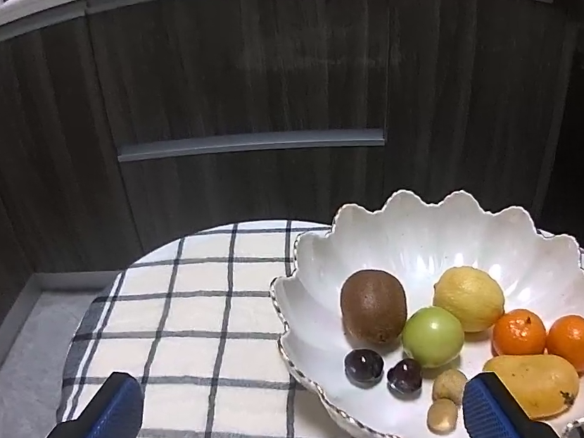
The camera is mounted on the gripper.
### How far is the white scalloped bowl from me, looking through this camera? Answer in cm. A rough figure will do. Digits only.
42

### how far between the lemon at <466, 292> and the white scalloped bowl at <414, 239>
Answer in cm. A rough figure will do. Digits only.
11

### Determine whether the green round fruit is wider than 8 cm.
No.

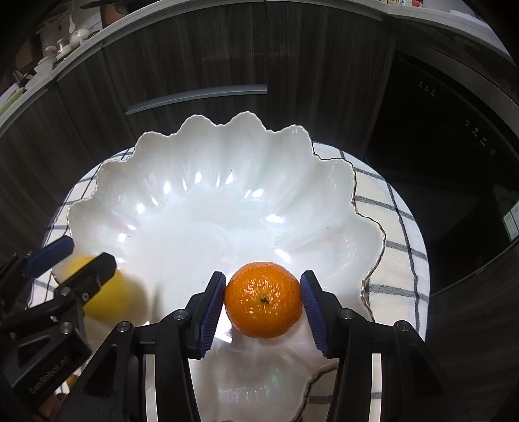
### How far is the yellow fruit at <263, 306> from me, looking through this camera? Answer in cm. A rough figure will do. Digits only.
9

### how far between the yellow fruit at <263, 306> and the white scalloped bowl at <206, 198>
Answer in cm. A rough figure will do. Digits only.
15

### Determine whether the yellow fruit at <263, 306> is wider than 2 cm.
Yes.

